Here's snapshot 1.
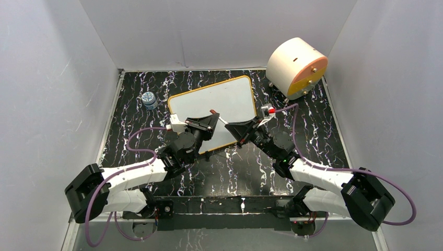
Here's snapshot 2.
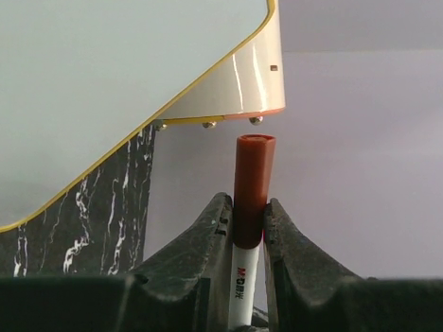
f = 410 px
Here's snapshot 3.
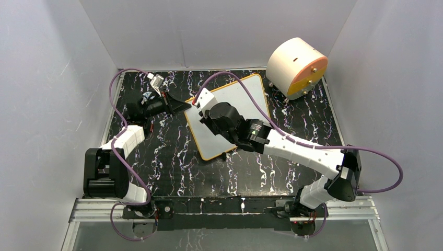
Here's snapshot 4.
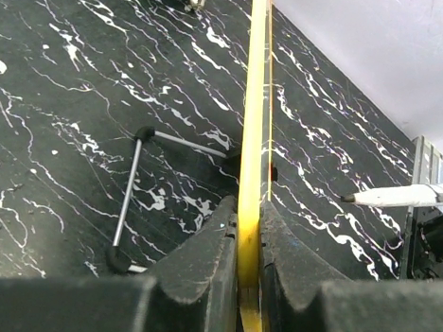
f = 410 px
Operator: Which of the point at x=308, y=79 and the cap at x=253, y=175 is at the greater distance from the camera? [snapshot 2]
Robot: the point at x=308, y=79
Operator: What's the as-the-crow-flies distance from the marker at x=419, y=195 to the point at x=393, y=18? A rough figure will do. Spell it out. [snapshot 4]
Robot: sixty-seven centimetres
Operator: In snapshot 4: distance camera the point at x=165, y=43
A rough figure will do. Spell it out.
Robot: fifty-three centimetres
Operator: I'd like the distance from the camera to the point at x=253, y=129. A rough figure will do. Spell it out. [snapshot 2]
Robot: eighty-two centimetres
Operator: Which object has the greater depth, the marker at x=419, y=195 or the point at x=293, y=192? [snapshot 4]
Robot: the point at x=293, y=192
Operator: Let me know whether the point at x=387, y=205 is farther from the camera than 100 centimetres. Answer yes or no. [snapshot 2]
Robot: no
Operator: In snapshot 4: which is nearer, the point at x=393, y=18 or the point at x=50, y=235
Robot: the point at x=50, y=235
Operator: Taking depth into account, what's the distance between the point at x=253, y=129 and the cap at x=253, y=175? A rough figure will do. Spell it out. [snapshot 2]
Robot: sixty-nine centimetres
